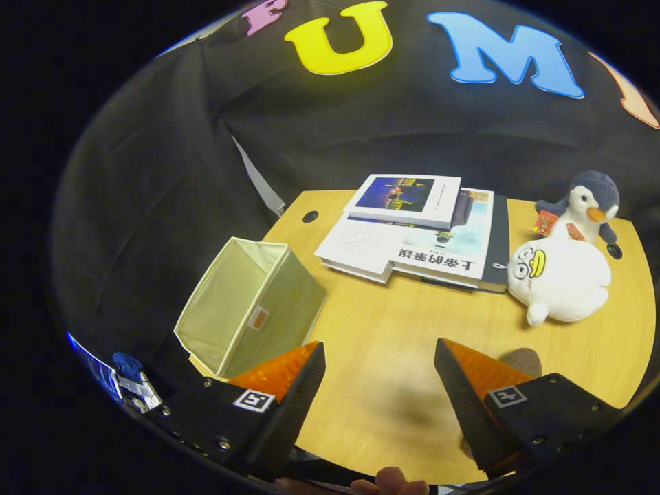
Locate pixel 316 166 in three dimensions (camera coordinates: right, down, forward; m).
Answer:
(-0.061, -0.339, 0.780)

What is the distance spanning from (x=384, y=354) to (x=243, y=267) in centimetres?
36.4

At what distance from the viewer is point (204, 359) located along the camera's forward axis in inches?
12.10

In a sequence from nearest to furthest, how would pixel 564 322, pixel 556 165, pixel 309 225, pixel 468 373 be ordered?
pixel 468 373, pixel 564 322, pixel 556 165, pixel 309 225

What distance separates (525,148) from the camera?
34.4 cm

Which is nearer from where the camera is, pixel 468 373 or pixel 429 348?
pixel 468 373

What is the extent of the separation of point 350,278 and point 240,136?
850mm

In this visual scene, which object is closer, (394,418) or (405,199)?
(394,418)

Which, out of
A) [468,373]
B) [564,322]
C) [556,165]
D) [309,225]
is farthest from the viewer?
[309,225]

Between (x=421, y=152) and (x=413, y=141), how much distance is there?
46 millimetres

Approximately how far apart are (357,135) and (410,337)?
0.623 metres

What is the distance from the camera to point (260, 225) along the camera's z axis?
109.6 centimetres

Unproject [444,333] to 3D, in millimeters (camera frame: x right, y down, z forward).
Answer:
(182, 165, 312)

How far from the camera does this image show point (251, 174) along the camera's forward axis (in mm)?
1033

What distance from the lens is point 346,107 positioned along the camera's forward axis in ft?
1.745

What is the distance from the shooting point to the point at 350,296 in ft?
1.462

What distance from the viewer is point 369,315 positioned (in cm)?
39.9

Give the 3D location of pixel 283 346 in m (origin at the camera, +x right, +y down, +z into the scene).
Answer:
(-0.093, 0.200, 0.366)

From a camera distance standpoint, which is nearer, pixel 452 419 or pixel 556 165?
pixel 452 419

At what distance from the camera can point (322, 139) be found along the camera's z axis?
0.666 meters

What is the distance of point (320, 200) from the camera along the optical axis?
756mm

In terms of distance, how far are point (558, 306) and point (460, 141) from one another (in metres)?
0.500

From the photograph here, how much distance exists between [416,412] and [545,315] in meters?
0.265
